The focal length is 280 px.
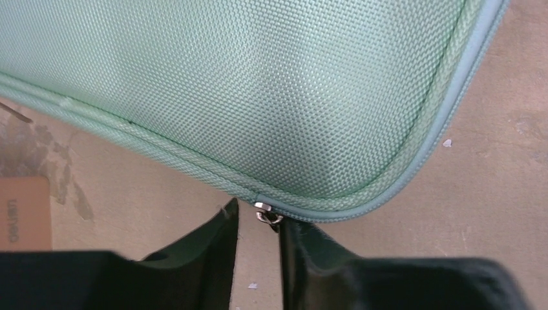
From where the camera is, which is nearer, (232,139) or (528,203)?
(232,139)

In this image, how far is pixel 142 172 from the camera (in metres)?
0.214

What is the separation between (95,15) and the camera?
10.9 centimetres

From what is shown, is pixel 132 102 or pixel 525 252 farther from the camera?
pixel 525 252

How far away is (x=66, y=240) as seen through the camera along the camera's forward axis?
224 mm

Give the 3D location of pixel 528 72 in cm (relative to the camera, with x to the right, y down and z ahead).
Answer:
(15.7, -5.4, 17.2)

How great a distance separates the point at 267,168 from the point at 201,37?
0.055 m

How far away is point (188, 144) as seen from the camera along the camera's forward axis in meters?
0.106

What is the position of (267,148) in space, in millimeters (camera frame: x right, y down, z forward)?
(-4, -3, 100)

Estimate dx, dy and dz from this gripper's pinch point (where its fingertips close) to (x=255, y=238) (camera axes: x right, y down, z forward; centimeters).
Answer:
(-0.8, 3.3, 5.1)

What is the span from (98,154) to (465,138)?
10.57 inches

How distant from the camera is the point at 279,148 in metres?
0.100

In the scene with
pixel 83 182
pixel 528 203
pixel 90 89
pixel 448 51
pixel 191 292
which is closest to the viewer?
pixel 191 292

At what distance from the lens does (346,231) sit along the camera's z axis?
0.189 meters

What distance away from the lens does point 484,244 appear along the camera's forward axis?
175 mm

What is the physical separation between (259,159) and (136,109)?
0.053m

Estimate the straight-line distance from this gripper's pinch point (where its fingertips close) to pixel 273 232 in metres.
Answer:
0.056

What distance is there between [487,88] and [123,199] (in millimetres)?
270

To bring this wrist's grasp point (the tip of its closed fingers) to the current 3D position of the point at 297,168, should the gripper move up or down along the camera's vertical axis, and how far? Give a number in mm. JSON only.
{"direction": "up", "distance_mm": 21}

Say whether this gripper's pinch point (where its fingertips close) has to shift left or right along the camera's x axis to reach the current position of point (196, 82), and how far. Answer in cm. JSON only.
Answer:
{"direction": "left", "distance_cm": 2.3}

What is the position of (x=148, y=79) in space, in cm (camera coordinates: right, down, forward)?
(-5.0, -3.0, 10.6)

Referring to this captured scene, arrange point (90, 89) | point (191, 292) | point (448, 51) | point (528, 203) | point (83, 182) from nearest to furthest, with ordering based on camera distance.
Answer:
point (191, 292), point (448, 51), point (90, 89), point (528, 203), point (83, 182)

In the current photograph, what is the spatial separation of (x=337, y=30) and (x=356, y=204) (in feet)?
0.204

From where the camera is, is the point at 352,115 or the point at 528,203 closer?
the point at 352,115

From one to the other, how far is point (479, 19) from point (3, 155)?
337 millimetres

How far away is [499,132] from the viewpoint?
0.174m

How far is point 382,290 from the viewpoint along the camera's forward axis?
0.102ft
